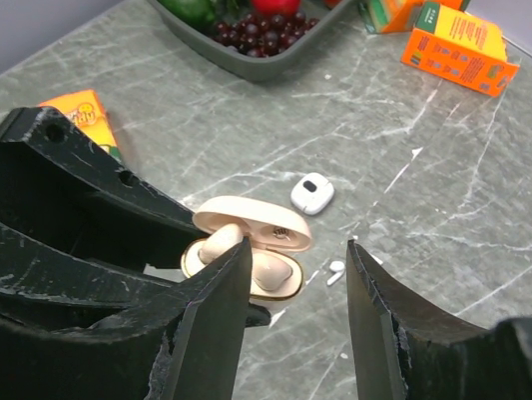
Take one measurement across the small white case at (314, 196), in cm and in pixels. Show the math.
True size: about 4.5 cm
Opposite edges: (298, 182), (325, 206)
Apparent size = sqrt((325 - 298)^2 + (206 - 182)^2) = 36 px
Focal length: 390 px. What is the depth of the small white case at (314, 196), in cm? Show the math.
Depth = focal length * true size / apparent size = 390 * 4.5 / 36 = 48.8 cm
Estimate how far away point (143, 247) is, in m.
0.200
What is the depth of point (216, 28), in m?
0.566
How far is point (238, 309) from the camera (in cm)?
12.5
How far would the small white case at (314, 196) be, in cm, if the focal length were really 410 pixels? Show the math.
Depth = focal length * true size / apparent size = 410 * 4.5 / 36 = 51.2 cm
